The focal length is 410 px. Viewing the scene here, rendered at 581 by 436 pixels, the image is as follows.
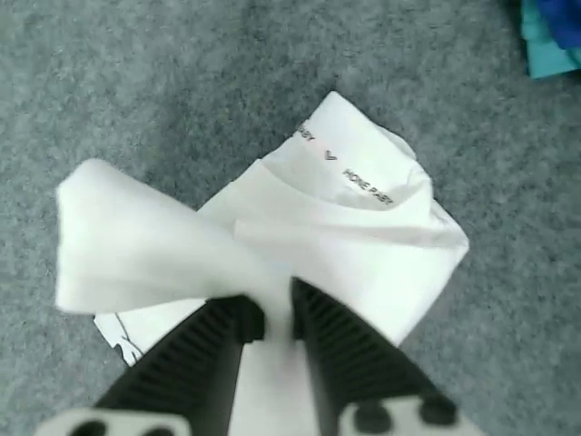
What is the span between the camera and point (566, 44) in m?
0.18

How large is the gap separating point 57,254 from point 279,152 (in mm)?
135

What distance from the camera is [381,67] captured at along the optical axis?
21.4 cm

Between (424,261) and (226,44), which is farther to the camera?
(226,44)

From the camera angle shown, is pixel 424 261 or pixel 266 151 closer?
pixel 424 261

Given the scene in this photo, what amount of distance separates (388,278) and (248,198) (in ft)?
0.25

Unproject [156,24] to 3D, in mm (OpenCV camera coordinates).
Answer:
(-73, -107, 226)

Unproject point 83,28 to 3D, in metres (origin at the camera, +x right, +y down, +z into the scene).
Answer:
(-0.115, -0.106, 0.230)

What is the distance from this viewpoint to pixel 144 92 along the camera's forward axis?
0.23 meters

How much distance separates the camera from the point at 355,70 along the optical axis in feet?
0.71

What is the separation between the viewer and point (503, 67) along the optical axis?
20.9cm

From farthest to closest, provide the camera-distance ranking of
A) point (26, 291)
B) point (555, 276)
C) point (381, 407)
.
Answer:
point (26, 291) > point (555, 276) > point (381, 407)

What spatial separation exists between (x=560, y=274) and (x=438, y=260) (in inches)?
2.75

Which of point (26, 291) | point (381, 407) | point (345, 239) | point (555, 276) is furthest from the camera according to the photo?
point (26, 291)

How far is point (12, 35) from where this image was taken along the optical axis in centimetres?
23.4

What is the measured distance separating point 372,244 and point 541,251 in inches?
3.50

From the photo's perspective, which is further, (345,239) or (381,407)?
(345,239)

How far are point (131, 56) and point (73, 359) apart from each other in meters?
0.17

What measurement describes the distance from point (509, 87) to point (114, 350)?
0.810 feet

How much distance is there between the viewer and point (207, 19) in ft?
0.73

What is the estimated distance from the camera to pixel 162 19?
226mm

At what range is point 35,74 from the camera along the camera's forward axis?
0.23 metres

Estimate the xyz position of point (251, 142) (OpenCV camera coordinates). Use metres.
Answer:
(-0.020, -0.041, 0.219)
